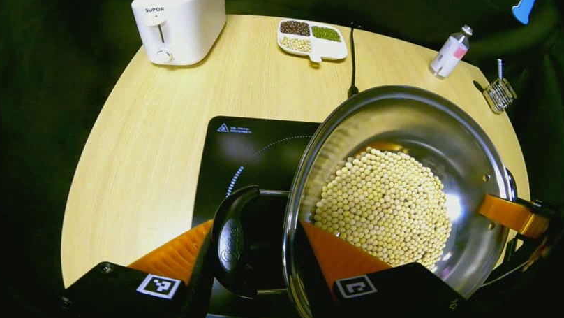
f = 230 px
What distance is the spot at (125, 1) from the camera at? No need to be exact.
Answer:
Roughly 30 centimetres.
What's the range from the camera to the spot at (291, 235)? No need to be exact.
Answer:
About 12 centimetres from the camera.
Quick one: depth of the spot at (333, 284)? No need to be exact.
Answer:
Close to 8 centimetres.
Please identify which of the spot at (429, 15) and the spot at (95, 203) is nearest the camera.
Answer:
The spot at (95, 203) is nearer.
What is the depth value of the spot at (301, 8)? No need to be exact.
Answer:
Close to 47 centimetres.
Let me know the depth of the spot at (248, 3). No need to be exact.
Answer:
Approximately 45 centimetres.
